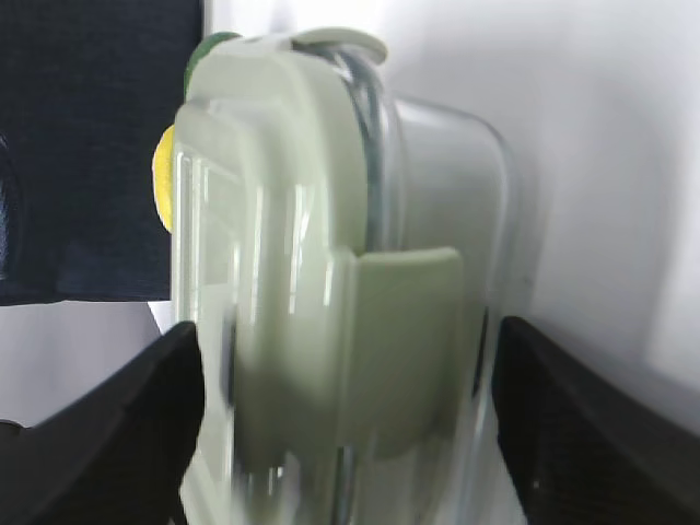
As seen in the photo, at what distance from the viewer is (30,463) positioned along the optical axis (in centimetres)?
6.8

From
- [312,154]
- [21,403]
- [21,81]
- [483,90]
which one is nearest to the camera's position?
[312,154]

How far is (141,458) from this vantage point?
88 millimetres

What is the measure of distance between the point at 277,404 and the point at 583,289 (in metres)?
0.063

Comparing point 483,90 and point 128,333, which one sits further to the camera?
point 128,333

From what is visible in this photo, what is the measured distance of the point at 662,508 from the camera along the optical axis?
0.198 ft

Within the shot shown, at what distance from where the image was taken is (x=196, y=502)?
15.4 cm

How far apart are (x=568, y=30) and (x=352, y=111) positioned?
5.1 centimetres

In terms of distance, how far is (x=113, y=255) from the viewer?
392 millimetres

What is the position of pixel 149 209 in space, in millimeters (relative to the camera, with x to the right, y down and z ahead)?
(-146, -24, 388)

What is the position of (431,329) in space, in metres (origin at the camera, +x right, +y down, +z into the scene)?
(0.013, 0.015, 0.091)

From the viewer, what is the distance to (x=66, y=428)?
0.077 m

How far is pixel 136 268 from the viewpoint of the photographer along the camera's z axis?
0.405 meters

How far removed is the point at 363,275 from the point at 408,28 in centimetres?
9.8

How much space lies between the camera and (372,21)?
0.170 m

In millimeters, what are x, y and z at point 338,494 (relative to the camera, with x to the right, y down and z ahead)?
(-2, 43, 93)

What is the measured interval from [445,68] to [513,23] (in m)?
0.024

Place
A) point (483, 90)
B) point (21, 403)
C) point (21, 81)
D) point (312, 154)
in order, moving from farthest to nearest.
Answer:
point (21, 403) → point (21, 81) → point (483, 90) → point (312, 154)

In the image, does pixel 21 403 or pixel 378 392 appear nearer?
pixel 378 392

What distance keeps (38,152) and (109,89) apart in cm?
5.8

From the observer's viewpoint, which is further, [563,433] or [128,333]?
[128,333]

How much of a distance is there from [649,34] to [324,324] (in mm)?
74

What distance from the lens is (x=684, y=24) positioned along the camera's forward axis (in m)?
0.087
